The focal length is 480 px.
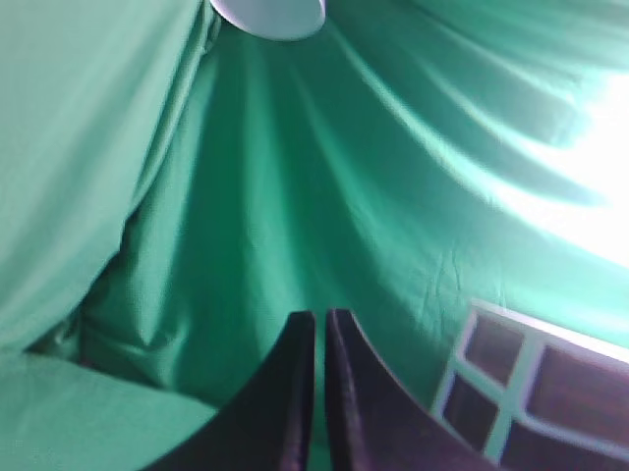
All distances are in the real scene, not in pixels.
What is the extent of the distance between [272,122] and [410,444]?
0.756 meters

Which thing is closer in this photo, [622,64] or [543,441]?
[543,441]

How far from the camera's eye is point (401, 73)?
74.9cm

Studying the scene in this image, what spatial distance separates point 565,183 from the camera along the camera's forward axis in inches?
28.66

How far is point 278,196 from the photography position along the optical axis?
0.784 metres

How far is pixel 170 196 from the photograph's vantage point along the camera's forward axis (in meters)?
0.786

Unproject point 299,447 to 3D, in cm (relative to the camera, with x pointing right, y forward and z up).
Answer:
(-0.2, 6.5, -3.1)

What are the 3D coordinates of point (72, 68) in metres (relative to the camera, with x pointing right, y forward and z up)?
(-0.297, 0.599, 0.186)

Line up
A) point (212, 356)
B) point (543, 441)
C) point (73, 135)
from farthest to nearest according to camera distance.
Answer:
1. point (212, 356)
2. point (73, 135)
3. point (543, 441)

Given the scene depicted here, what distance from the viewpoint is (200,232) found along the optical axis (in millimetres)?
808

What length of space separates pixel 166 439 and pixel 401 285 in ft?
1.275

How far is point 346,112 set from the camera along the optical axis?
2.519 ft

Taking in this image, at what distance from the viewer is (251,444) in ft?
0.212

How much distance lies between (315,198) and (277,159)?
92 millimetres

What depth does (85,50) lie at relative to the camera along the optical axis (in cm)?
60.5

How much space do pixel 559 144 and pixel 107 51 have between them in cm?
65.2

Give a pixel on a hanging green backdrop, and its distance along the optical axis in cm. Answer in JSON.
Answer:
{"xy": [294, 196], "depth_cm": 78.7}

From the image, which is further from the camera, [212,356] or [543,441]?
[212,356]
